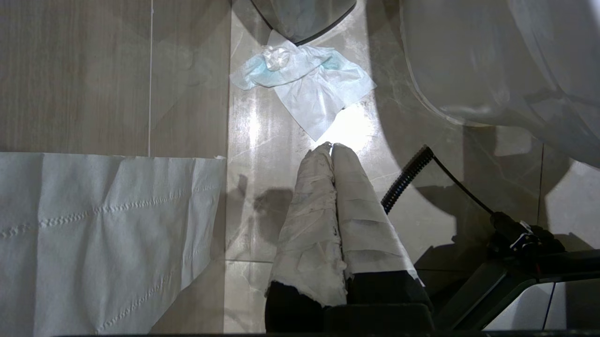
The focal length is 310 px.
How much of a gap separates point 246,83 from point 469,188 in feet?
1.607

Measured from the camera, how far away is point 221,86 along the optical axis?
56.5 centimetres

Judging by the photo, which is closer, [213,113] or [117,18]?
[117,18]

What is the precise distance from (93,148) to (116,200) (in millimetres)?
149

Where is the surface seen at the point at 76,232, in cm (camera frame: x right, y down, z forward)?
(-8.6, 2.3, 11.7)

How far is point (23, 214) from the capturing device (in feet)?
0.311

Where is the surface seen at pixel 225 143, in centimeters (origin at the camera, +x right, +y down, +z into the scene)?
(-14.4, -5.8, 59.2)

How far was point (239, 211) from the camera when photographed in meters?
0.602

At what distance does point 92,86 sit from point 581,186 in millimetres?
807

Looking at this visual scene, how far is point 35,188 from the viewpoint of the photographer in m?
0.098

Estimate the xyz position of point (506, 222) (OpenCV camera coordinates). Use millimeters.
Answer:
(319, 76, 460)

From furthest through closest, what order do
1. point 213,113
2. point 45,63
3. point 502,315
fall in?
point 213,113, point 502,315, point 45,63

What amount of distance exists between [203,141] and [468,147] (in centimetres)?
49.9

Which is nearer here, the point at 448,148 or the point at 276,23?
the point at 276,23

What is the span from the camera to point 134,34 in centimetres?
29.7

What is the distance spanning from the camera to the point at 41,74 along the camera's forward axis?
0.201 m

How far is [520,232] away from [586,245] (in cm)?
28.0

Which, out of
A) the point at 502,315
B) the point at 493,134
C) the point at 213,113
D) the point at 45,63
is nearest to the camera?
the point at 45,63

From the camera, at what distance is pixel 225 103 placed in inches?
23.33

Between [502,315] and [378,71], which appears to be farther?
[378,71]

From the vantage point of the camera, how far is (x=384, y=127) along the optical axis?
1.965ft

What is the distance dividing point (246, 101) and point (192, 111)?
18.2 centimetres

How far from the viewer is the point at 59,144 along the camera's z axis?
219 mm
